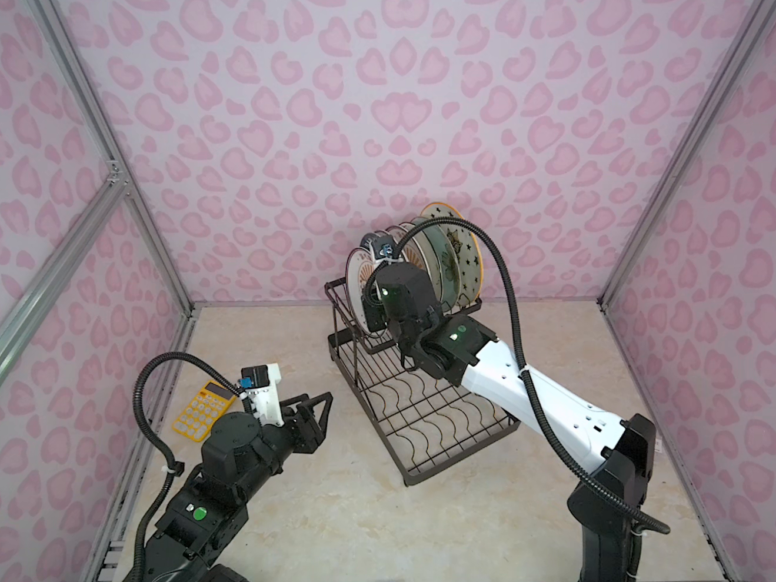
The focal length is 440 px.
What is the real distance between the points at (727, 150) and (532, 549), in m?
0.849
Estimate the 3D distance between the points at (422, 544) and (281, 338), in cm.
61.7
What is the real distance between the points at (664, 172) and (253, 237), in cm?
95.9
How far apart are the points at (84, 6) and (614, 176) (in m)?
1.073
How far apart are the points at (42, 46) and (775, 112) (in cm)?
124.6
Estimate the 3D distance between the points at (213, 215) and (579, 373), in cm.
96.2
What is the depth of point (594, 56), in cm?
81.2
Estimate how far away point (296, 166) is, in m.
0.971
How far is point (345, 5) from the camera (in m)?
0.760
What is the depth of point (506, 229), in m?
1.092
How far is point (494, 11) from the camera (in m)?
0.766
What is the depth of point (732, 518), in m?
0.850
